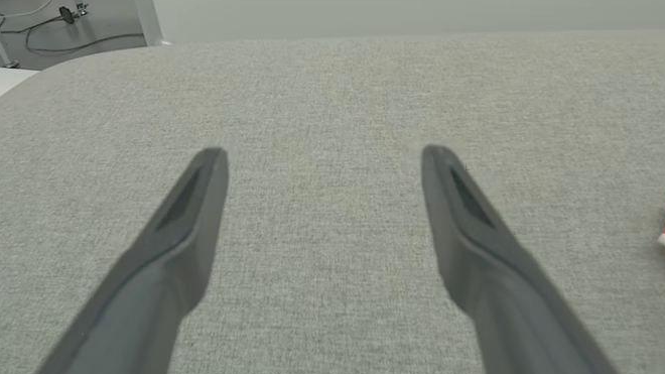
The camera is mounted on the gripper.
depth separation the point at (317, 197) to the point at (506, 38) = 145 millimeters
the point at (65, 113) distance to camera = 362 millimeters
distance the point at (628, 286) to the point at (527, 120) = 121 millimeters
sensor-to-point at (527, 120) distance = 306 millimeters
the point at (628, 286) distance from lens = 218 millimeters
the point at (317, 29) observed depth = 672 millimeters
